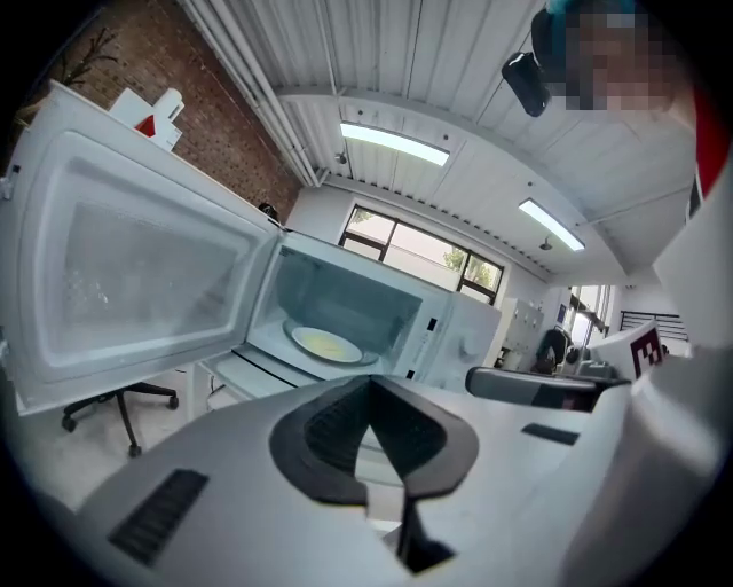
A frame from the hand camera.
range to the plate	33.6 centimeters
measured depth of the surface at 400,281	27.4 centimeters
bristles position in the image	Bristles not visible
